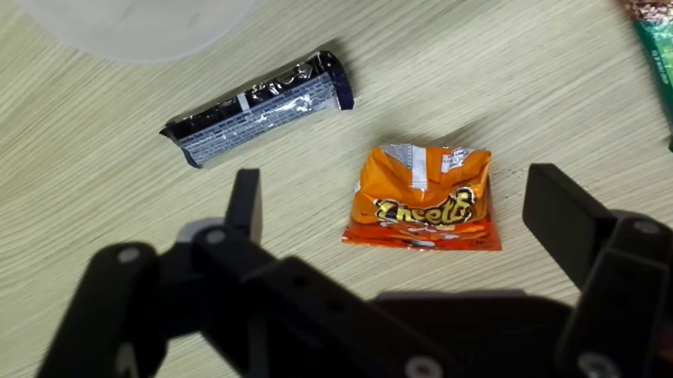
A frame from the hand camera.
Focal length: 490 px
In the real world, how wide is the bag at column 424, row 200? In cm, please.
9.3 cm

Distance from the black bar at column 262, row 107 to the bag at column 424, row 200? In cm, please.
13.3 cm

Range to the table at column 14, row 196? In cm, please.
47.6 cm

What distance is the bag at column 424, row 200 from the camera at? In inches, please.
13.3 in

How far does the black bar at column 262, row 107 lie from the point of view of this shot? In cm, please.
36.3 cm

